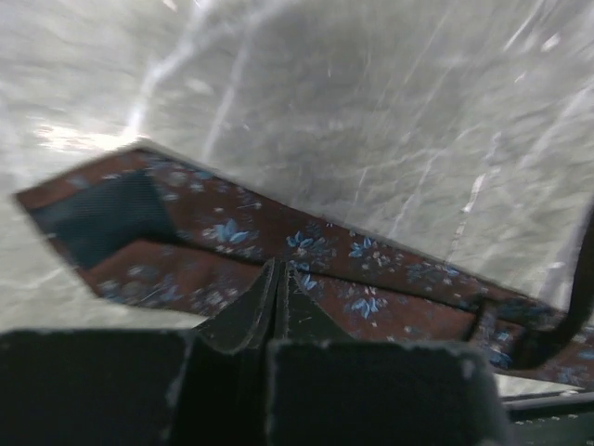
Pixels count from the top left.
the point at column 35, row 324 depth from viewpoint:
18 centimetres.
depth order the point at column 494, row 43 vs the point at column 93, row 378 - farther:
The point at column 494, row 43.
depth reading for the point at column 147, row 263:
17 centimetres.
d(the point at column 147, row 263, the point at column 181, row 321):
5 centimetres.
the point at column 434, row 279-the point at column 401, row 134 closer to camera:
The point at column 401, row 134.
depth of the point at column 181, row 321:
20 centimetres.
